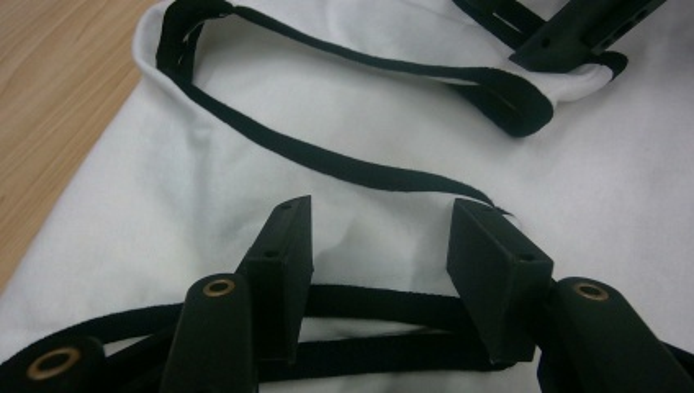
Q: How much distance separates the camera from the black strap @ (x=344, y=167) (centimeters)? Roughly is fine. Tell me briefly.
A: 13 centimeters or so.
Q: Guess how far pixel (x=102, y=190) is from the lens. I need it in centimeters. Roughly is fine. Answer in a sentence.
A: It's roughly 14 centimeters from the lens.
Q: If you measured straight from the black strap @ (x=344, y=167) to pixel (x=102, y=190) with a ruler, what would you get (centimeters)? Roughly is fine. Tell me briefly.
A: Just about 10 centimeters.
